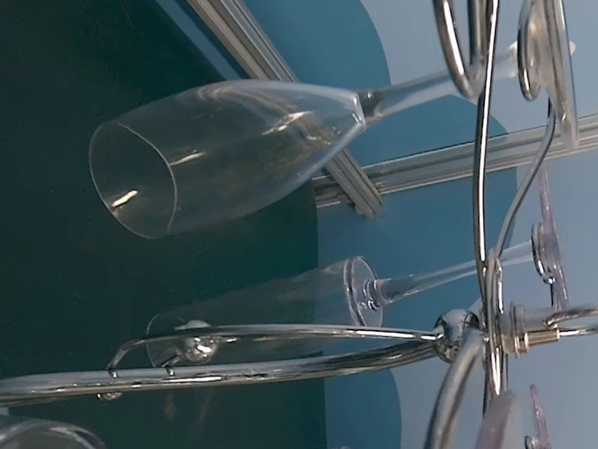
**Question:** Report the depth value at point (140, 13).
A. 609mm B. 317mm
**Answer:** A. 609mm

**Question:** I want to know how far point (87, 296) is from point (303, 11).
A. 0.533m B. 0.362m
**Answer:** B. 0.362m

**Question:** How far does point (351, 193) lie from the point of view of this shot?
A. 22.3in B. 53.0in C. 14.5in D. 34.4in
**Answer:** D. 34.4in

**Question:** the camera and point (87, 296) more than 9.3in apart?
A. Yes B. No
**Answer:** A. Yes

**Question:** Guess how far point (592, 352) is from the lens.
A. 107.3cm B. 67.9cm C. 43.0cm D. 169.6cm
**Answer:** B. 67.9cm

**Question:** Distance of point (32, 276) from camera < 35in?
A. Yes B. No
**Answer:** A. Yes

